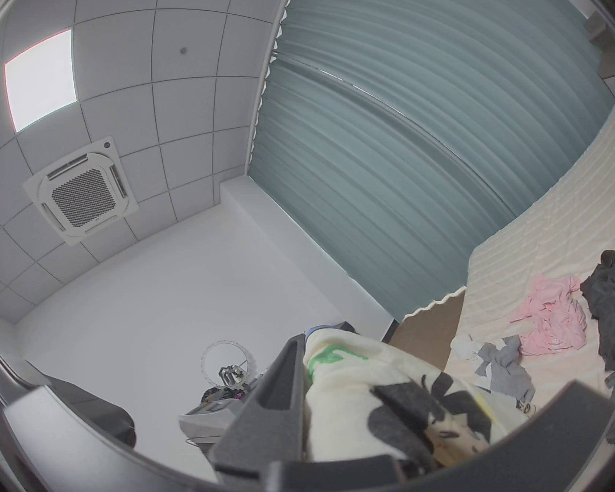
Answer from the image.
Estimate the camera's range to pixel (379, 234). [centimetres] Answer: 181.4 cm.
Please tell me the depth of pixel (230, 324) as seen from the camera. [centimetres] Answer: 188.2 cm.
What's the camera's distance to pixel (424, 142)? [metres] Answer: 1.115 m.
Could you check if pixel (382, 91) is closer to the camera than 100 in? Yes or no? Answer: Yes.
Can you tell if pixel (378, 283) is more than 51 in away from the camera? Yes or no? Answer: Yes.
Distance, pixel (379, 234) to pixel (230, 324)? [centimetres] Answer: 181.1 cm.
